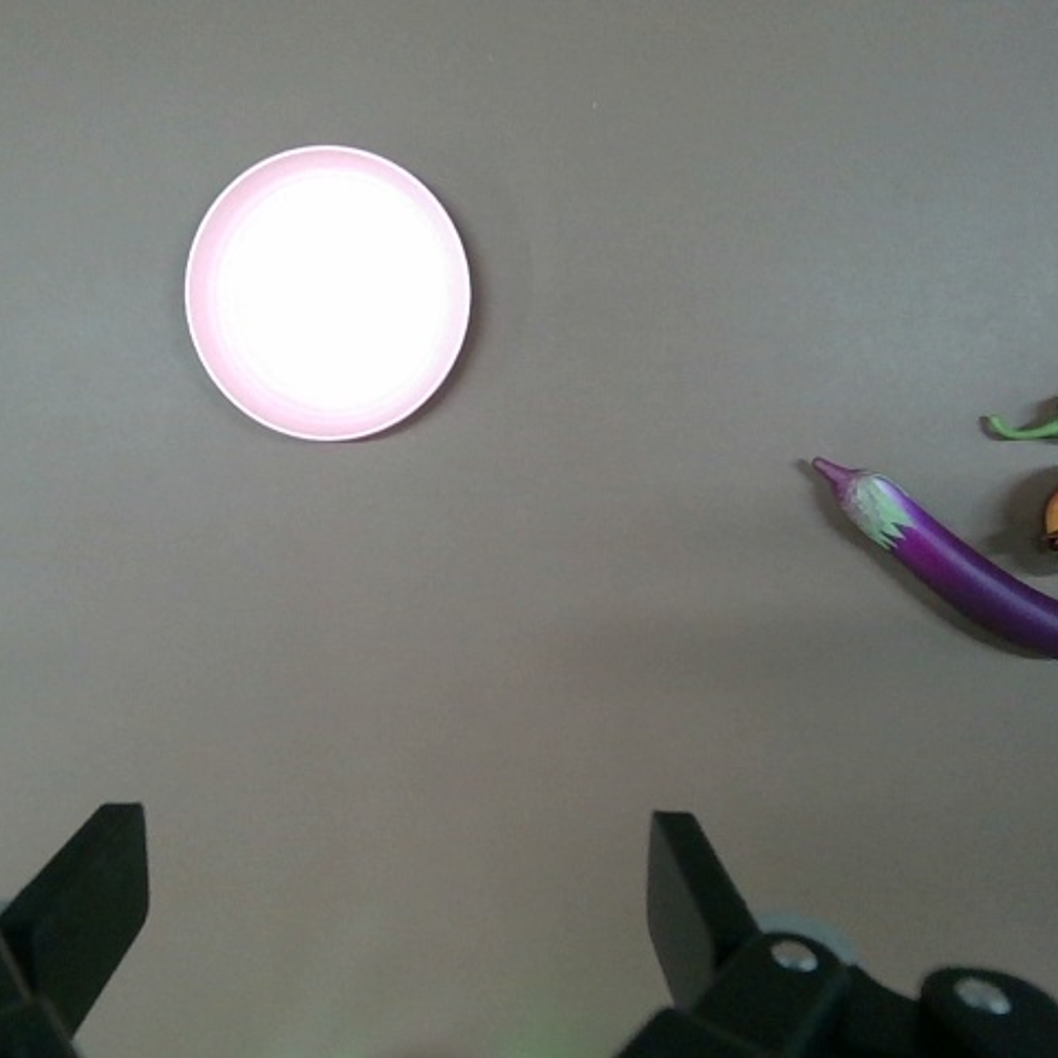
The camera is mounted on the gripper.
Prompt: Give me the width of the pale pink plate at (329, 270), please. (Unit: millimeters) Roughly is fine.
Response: roughly 200 mm

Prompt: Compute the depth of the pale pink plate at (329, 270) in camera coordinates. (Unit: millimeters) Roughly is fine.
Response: roughly 605 mm

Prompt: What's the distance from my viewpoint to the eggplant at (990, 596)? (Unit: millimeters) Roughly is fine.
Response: roughly 587 mm

